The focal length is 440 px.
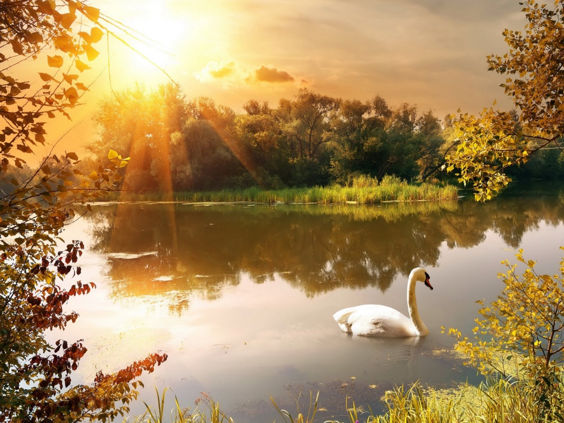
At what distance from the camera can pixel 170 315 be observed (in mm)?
6252

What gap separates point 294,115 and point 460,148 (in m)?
32.1

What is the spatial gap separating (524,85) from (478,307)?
11.3 ft

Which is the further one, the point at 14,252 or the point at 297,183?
the point at 297,183

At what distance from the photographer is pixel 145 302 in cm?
693

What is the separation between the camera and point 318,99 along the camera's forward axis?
3451 centimetres

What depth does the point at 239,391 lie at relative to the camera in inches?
160

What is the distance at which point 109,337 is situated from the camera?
555 cm

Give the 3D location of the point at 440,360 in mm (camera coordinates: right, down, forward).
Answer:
(1642, 1538, 4399)

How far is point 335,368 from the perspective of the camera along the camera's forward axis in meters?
4.41

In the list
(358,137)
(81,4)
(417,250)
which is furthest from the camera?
(358,137)

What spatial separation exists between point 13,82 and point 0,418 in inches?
60.6

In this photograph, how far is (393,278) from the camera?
25.7 ft

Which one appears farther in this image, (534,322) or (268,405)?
(268,405)

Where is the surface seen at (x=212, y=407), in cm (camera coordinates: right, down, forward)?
(-56, 160, 363)

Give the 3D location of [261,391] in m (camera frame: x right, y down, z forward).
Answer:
(-0.18, 1.65, 4.03)

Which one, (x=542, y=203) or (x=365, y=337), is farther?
(x=542, y=203)

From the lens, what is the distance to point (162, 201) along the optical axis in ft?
86.9

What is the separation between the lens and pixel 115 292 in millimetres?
7531

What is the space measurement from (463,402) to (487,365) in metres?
0.72

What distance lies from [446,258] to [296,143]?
89.0 ft

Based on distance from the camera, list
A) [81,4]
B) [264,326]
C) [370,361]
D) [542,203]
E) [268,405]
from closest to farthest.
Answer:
1. [81,4]
2. [268,405]
3. [370,361]
4. [264,326]
5. [542,203]

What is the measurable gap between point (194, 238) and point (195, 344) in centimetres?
774
